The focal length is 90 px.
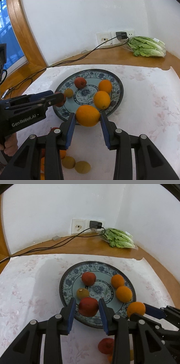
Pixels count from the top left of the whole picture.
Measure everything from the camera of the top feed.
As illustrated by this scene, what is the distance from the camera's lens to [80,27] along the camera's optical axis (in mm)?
373

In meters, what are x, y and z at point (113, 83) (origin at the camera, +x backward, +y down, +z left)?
(-0.212, -0.017, -0.059)

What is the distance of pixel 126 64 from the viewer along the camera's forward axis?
29.0cm

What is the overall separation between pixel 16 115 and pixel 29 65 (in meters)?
0.49

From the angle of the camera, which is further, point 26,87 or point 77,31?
point 77,31

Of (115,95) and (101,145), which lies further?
(115,95)

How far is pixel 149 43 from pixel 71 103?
16.45 inches

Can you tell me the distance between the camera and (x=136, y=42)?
32.2 centimetres

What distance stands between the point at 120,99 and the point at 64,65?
13.45 inches

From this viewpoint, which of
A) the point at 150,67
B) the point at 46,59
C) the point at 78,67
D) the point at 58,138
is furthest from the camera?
the point at 46,59

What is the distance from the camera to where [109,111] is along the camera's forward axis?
6.02 inches

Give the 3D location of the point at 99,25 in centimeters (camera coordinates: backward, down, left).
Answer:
(-37.7, -36.5, -5.6)

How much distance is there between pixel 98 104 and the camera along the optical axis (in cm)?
15.7

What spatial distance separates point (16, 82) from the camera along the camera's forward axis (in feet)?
1.45

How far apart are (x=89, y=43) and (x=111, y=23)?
0.18m

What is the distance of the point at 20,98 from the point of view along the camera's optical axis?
0.13 meters

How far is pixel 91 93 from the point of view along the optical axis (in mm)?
209
